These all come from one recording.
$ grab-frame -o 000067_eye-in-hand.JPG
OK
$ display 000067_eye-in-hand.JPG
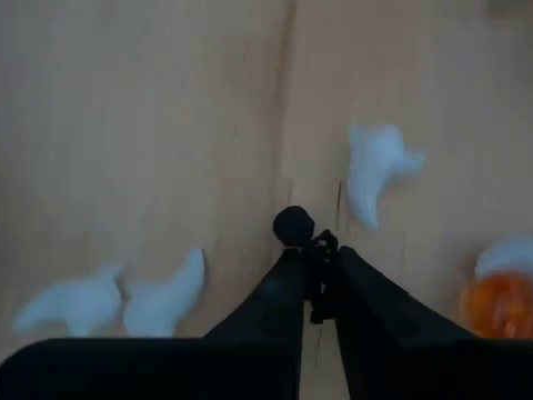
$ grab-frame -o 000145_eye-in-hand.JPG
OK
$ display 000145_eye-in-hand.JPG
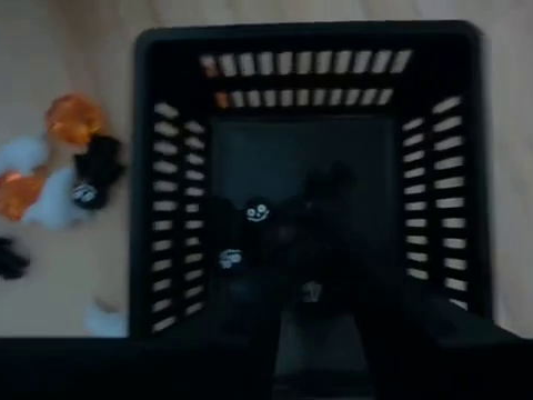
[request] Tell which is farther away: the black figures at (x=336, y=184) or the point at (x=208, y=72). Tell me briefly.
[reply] The black figures at (x=336, y=184) is more distant.
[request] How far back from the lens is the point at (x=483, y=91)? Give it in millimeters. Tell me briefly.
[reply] It's roughly 111 mm from the lens.
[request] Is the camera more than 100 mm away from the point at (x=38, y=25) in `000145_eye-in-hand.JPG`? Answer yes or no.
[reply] Yes.
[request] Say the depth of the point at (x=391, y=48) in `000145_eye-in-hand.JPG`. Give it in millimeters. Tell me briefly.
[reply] Around 119 mm.
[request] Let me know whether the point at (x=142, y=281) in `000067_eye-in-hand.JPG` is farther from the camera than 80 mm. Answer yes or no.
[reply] Yes.
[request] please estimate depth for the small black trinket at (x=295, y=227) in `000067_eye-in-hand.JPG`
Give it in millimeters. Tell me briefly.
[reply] It's 106 mm away.
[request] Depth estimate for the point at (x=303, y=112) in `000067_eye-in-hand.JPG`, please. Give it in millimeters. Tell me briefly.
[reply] Roughly 126 mm.
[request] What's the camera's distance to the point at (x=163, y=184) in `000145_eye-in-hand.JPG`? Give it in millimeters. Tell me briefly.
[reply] Looks like 155 mm.
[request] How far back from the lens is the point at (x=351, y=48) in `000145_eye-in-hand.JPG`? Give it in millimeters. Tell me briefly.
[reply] Estimated at 120 mm.
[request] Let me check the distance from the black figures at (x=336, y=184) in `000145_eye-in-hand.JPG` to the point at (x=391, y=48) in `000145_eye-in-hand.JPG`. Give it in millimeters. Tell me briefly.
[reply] roughly 62 mm
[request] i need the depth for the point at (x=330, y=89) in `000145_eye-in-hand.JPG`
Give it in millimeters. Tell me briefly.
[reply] The depth is 144 mm.
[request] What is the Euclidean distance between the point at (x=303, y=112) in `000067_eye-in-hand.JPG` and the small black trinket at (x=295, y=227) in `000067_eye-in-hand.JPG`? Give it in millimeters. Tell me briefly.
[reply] ~43 mm
